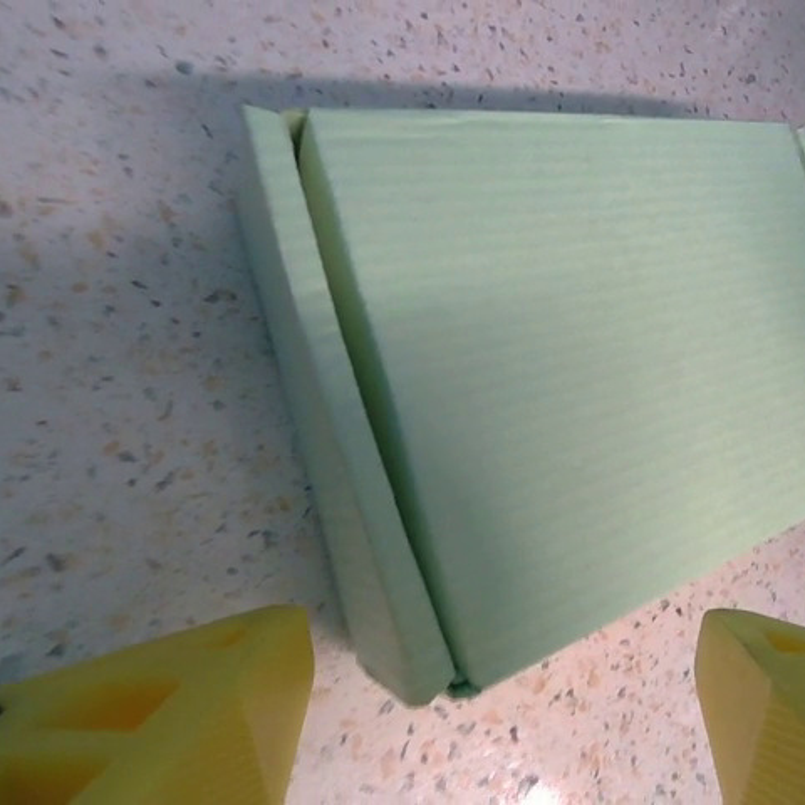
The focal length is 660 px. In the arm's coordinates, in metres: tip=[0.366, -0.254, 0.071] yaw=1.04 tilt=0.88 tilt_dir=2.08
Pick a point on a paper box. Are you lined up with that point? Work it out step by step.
Paper box: at (582, 368)
Spot straight below the gripper: (460, 633)
Offset right in the picture ≈ 0.025 m
Offset up in the picture ≈ 0.048 m
Picture right, in the arm's axes = (cos(yaw), sin(yaw)) = (cos(1.04), sin(1.04)) = (0.506, 0.862)
Picture up, in the arm's axes = (-sin(yaw), cos(yaw)) = (-0.862, 0.506)
Move = offset right * picture right + offset up * picture up = 0.025 * (0.506, 0.862) + 0.048 * (-0.862, 0.506) = (-0.029, 0.046) m
Target = tip + move = (0.366, -0.254) + (-0.029, 0.046) = (0.337, -0.208) m
Distance to move = sqrt((-0.029)^2 + 0.046^2) = 0.054 m
Lined up (within 0.02 m)? 0.054 >= 0.02, so no
